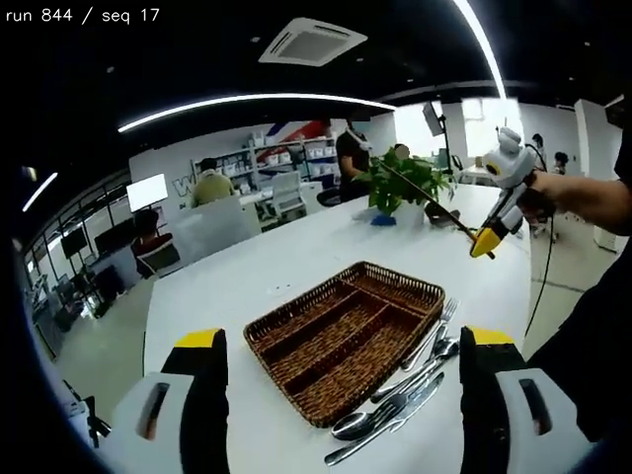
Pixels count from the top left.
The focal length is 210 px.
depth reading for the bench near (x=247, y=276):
677 mm
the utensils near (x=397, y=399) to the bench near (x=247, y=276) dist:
607 mm
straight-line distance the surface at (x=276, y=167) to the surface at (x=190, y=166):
1994 mm
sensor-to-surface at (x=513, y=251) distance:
518 mm
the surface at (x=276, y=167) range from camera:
4398 mm
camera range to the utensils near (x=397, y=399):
231 mm
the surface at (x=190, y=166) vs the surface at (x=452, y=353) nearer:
The surface at (x=452, y=353)
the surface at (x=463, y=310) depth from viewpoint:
375 mm
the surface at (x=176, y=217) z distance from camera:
865 mm
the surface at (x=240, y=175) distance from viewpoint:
3999 mm
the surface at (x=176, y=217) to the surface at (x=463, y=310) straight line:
1258 mm
